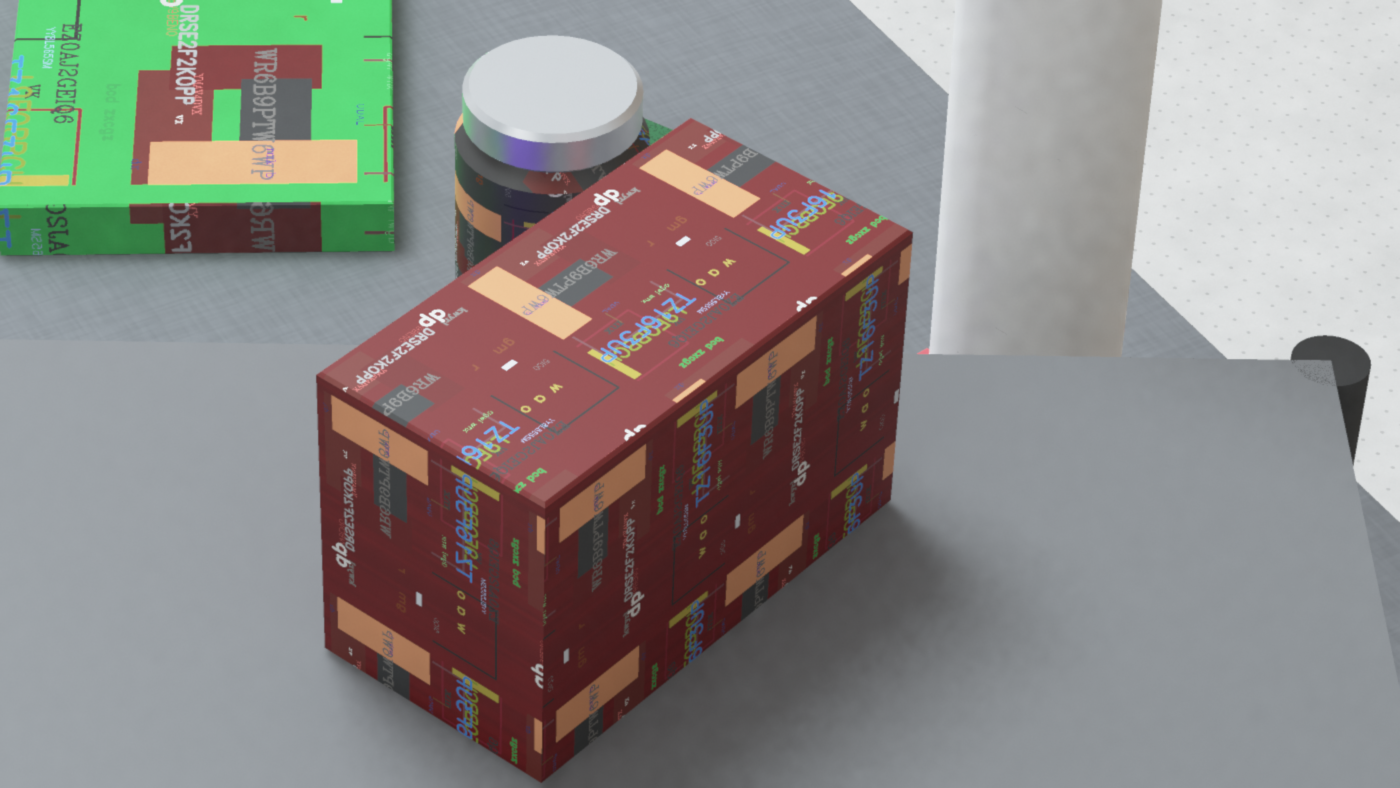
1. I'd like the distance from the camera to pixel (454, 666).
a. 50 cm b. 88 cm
b
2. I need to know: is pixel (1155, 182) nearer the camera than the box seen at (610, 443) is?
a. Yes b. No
b
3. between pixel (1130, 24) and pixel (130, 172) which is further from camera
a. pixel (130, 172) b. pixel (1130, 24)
a
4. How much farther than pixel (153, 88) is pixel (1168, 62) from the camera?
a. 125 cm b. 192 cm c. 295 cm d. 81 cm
a
